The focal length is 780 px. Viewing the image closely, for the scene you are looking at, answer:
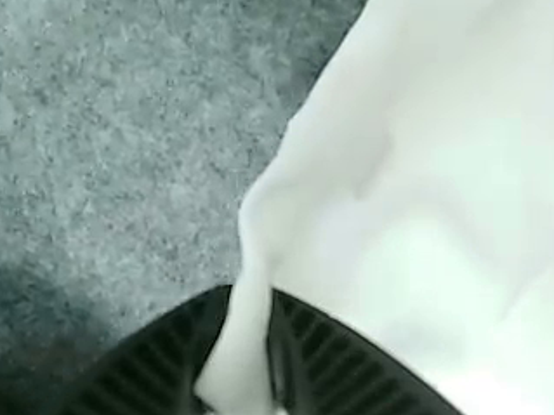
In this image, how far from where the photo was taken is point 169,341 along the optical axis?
114mm

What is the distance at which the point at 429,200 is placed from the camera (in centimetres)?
16.0

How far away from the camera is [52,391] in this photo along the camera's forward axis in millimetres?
222

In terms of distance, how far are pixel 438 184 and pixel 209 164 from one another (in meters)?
0.062

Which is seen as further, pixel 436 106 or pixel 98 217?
pixel 98 217

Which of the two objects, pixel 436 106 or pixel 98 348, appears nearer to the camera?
pixel 436 106

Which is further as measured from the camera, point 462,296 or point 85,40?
point 85,40

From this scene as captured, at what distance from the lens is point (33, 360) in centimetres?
22.0

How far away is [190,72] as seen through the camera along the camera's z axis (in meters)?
0.190

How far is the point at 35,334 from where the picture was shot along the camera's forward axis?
217mm

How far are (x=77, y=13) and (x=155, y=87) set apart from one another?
1.01 inches

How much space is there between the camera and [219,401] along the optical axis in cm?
11.6

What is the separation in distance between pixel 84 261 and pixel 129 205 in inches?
0.80

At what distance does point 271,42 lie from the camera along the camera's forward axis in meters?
0.185

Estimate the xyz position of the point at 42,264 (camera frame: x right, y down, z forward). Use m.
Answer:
(-0.062, 0.015, 0.210)

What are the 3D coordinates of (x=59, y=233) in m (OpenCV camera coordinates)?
(-0.057, 0.007, 0.207)

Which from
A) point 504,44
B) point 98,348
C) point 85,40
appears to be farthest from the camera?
point 98,348

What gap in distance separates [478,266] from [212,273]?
2.84 inches

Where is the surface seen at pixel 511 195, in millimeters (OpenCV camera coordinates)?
(49, -3, 162)

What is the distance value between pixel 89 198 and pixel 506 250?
104mm

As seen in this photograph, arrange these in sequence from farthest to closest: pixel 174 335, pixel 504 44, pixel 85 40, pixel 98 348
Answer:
pixel 98 348 → pixel 85 40 → pixel 504 44 → pixel 174 335

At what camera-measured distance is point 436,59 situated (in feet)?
0.516

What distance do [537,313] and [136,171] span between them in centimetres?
10.3
